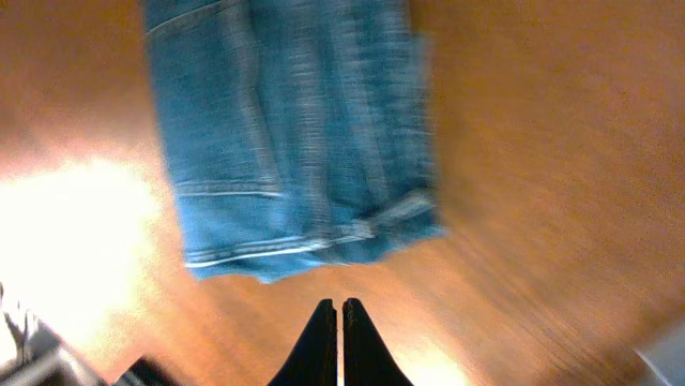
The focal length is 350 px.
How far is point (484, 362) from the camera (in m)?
0.325
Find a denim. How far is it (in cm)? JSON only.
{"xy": [289, 76], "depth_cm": 24.2}
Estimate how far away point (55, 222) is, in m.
0.360
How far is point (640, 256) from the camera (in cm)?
29.0
